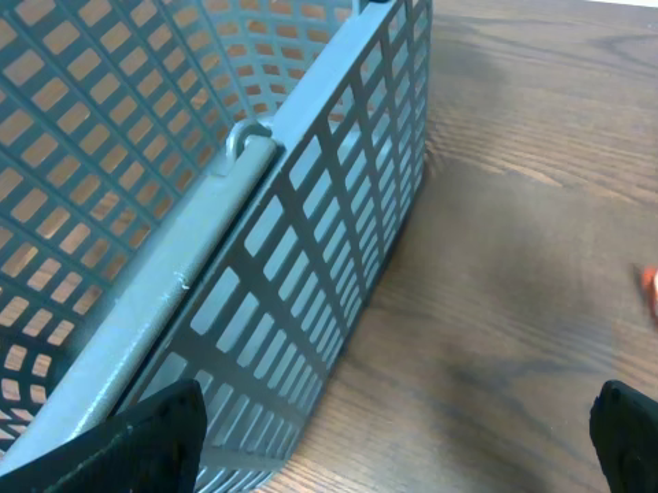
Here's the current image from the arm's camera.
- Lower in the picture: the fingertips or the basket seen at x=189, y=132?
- the fingertips
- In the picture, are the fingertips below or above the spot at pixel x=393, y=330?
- below
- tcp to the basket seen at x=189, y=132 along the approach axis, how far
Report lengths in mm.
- around 380 millimetres
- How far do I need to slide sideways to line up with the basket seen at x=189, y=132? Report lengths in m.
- 0.207 metres to the left
